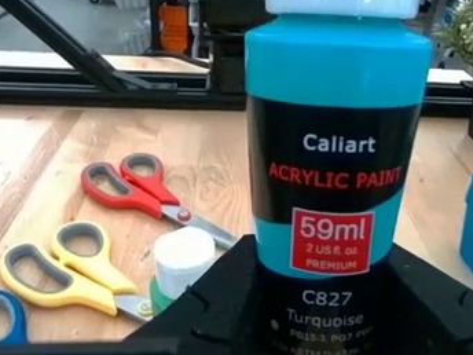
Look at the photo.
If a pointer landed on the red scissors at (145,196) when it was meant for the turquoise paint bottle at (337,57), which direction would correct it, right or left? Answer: Right.
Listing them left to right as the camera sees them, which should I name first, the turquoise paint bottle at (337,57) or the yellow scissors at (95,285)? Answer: The yellow scissors.
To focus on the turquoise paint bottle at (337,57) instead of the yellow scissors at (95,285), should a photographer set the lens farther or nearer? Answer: Nearer.
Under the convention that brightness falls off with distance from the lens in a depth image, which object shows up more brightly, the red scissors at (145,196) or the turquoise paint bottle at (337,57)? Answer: The turquoise paint bottle.
